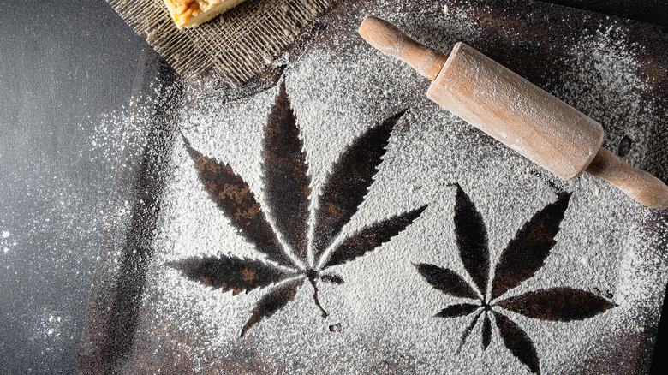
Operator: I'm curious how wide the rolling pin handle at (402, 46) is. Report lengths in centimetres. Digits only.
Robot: 2.4
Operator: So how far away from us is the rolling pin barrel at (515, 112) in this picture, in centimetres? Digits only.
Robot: 46.8
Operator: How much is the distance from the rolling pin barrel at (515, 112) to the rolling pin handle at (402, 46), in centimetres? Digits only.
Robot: 13.0
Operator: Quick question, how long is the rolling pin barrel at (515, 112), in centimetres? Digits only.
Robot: 17.2
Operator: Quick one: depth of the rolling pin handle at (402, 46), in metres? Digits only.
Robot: 0.477
